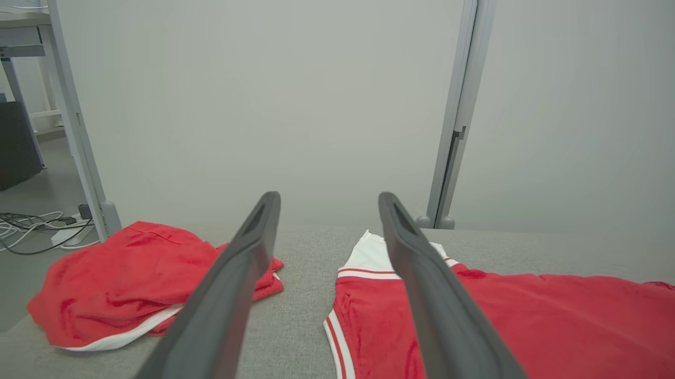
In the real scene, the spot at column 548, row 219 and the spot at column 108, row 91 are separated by 127 centimetres, point to point.
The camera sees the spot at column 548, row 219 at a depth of 74 centimetres.
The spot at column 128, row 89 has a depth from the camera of 65 centimetres.
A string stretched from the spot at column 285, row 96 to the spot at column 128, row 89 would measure 41 centimetres.
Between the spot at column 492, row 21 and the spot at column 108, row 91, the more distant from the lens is the spot at column 108, row 91.
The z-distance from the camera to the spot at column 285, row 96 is 64 centimetres.
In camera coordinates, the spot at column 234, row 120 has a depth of 67 centimetres.
